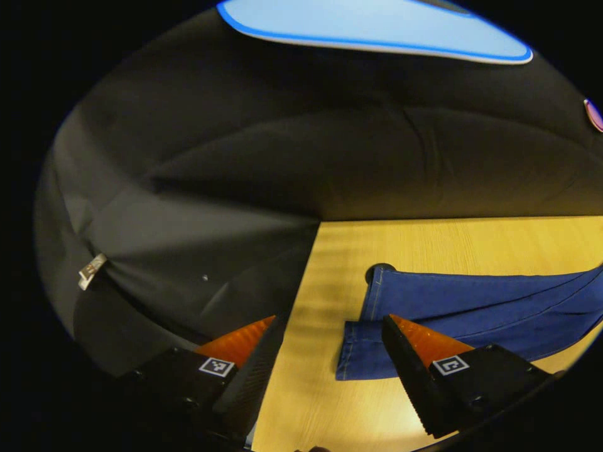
Relative to the camera, the spot at (404, 240) sits at a depth of 338 millimeters.
The distance of the spot at (186, 295) from the spot at (306, 228) is about 338 millimeters.
The spot at (495, 252) has a depth from the camera of 233 millimeters.
